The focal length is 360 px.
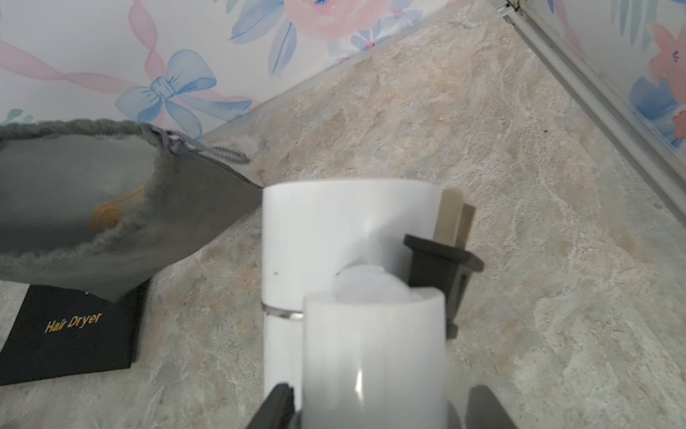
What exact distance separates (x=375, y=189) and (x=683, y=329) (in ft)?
1.099

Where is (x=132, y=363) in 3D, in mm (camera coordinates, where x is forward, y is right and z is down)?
(475, -248, 166)

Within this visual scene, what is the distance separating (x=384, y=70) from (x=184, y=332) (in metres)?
0.422

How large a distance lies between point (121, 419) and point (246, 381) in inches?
6.16

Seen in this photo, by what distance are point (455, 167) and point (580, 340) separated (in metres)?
0.210

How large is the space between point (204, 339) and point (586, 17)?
0.552 metres

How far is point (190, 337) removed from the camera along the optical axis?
458 millimetres

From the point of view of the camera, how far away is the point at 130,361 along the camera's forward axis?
47.0 cm

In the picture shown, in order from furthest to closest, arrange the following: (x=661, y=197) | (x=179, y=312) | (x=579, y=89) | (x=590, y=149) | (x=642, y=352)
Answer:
(x=179, y=312) > (x=579, y=89) > (x=590, y=149) > (x=661, y=197) > (x=642, y=352)

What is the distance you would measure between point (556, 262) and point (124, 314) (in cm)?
51.8

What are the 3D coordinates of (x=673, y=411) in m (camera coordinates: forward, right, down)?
(0.251, 0.253, 0.140)

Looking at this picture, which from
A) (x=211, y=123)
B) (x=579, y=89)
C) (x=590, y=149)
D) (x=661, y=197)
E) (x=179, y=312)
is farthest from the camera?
(x=211, y=123)

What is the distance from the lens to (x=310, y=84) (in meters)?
0.536

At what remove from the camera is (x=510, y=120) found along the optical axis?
41.5 cm

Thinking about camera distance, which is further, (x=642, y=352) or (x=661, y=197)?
(x=661, y=197)

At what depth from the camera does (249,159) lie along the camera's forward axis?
1.850 feet

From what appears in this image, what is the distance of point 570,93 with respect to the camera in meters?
0.410

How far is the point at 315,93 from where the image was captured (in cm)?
54.7

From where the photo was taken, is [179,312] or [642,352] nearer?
[642,352]

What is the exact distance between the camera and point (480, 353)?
322 millimetres

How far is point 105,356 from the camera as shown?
1.593 feet

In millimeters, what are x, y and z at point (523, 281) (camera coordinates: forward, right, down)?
(332, 176, 61)

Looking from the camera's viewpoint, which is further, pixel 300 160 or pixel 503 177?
pixel 300 160
